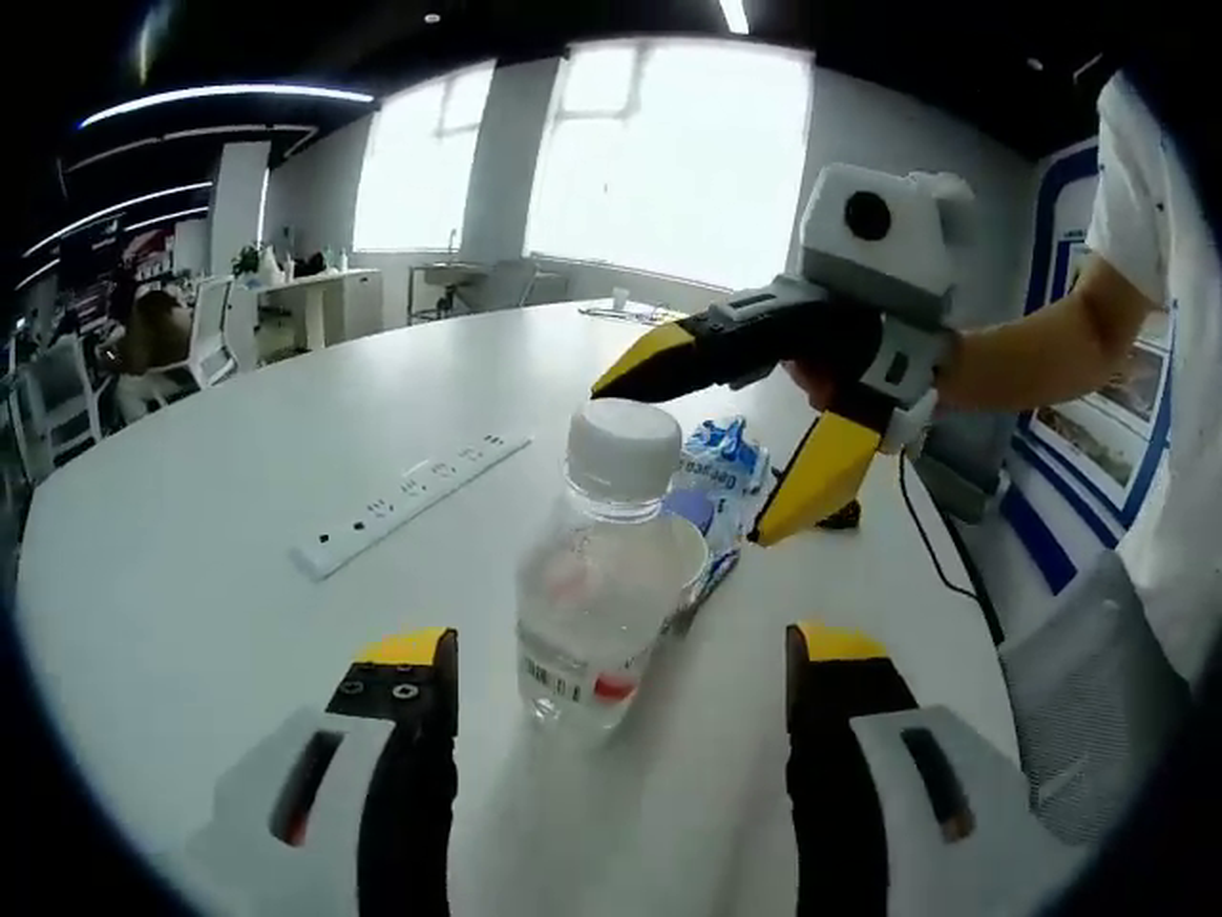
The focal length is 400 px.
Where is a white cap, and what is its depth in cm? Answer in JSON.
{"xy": [621, 440], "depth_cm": 9.9}
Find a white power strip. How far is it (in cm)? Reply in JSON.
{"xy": [430, 482], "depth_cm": 35.5}
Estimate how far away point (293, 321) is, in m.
2.874
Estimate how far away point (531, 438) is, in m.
0.468
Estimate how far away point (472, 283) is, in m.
2.621
